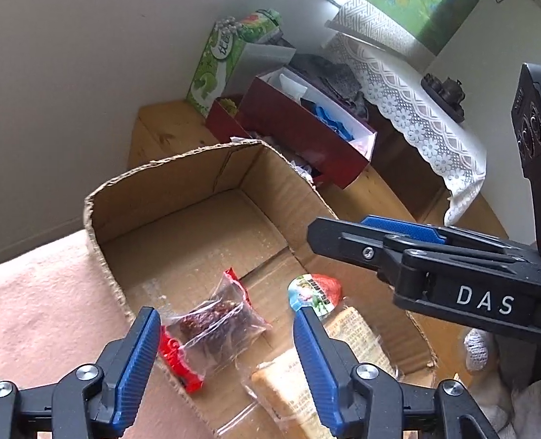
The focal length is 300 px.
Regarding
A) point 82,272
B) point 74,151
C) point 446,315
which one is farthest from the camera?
point 74,151

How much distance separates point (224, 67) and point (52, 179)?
518mm

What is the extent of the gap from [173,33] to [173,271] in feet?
1.927

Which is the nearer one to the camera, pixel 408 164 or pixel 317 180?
pixel 317 180

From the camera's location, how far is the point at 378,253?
0.402 ft

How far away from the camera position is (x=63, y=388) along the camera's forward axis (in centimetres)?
5.6

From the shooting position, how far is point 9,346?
12.8cm

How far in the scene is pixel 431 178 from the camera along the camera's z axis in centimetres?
125.2

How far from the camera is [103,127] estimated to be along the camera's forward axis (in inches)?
25.14

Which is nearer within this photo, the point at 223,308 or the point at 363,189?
the point at 223,308

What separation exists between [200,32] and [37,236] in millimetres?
750

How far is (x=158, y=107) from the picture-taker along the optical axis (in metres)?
0.708

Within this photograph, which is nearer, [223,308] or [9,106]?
[223,308]

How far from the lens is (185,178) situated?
0.225 meters

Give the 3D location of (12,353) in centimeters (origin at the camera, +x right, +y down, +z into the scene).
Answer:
(-16.2, 8.6, 12.8)

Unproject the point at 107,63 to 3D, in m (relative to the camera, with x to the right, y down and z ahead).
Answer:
(-0.323, -0.332, 0.503)

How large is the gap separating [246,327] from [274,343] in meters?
0.041

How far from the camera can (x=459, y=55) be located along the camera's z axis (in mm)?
1602

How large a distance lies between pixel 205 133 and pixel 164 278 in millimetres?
581

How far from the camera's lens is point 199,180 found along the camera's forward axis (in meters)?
0.241

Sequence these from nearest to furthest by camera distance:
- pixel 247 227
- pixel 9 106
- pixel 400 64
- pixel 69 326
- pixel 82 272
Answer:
pixel 69 326 → pixel 82 272 → pixel 247 227 → pixel 9 106 → pixel 400 64

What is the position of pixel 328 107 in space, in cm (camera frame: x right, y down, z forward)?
(15.8, -29.4, 75.8)

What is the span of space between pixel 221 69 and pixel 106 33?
28.9cm
